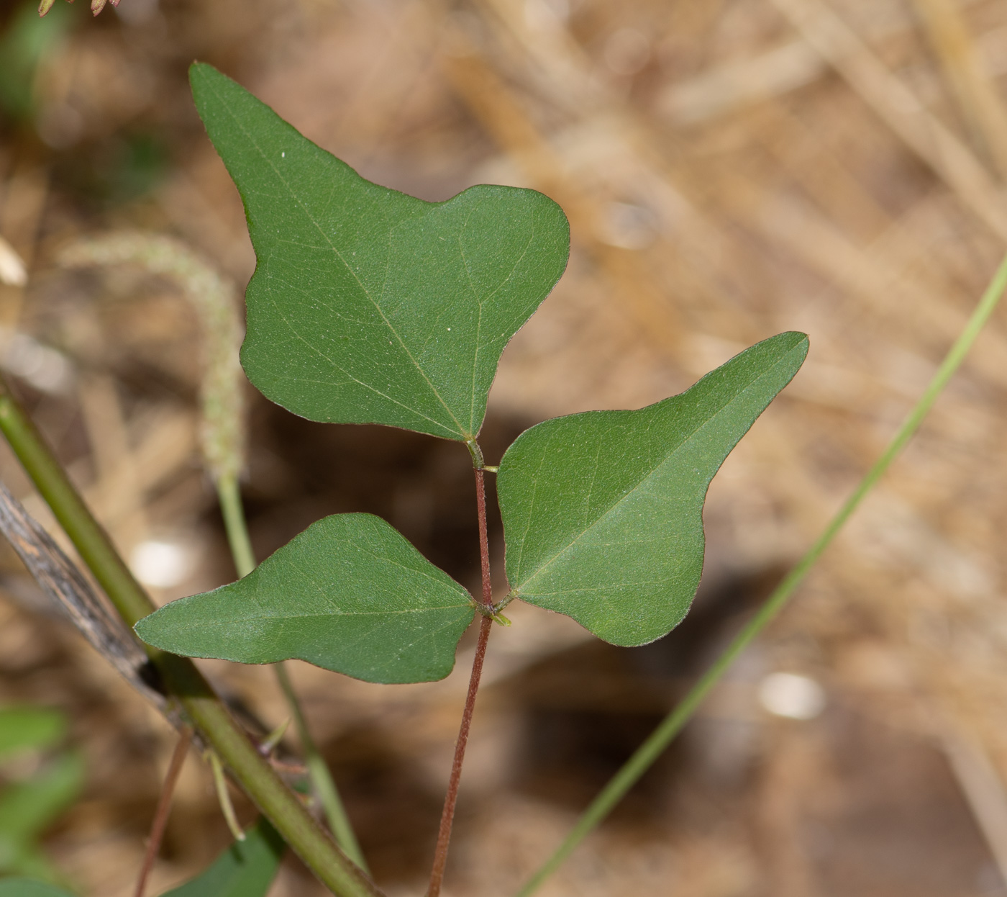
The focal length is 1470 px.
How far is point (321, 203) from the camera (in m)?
0.135
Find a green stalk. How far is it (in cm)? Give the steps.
Position in the image: (295, 708)
Endpoints: (219, 478), (365, 871)
Apparent span = √((365 − 219)² + (871 − 478)²) = 419 px
Actual span ≈ 5.0 cm
Distance from the camera = focal length × actual span ÷ apparent span = 1470 × 5.0 ÷ 419 = 17.5 cm
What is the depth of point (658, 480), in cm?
13.8
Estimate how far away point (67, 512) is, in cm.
14.9
